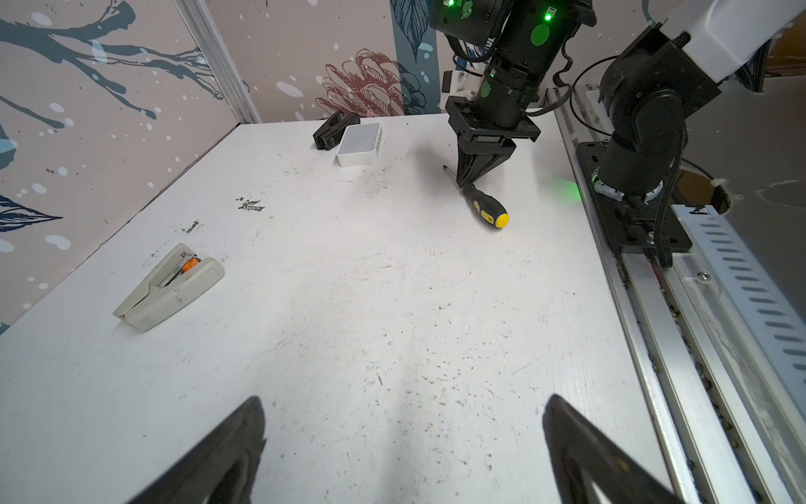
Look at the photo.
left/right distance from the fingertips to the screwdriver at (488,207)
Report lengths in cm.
10.7 centimetres right, more or less.

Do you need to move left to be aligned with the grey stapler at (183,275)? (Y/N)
Y

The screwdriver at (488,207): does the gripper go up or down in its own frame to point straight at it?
Shift down.

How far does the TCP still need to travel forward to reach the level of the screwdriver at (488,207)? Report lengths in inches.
Close to 10.5 inches.

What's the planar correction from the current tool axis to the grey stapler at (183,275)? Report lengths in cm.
Go 25.8 centimetres left and 9.2 centimetres down.

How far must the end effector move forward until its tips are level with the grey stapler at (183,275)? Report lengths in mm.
222 millimetres in the pointing direction.

